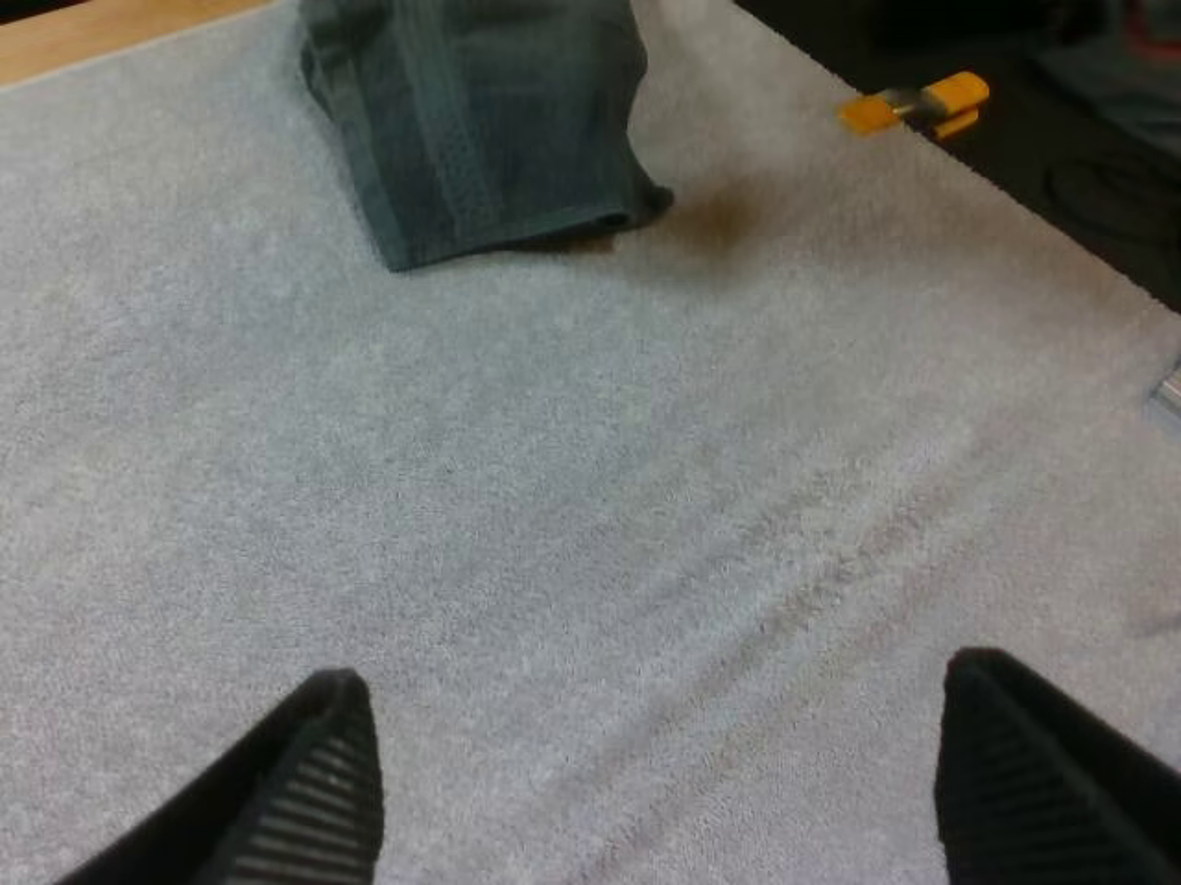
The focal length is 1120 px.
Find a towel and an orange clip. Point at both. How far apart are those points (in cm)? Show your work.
Towel: pixel (482, 120), depth ≈ 57.3 cm
Orange clip: pixel (918, 102), depth ≈ 74.6 cm
Difference across the image ≈ 27.4 cm
Depth difference = 74.6 - 57.3 = 17.3 cm
Distance = sqrt(difference across the image^2 + depth difference^2) = sqrt(27.4^2 + 17.3^2) = 32.4 cm
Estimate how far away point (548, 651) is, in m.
0.45
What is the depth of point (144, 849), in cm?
7.3
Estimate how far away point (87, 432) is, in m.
0.48
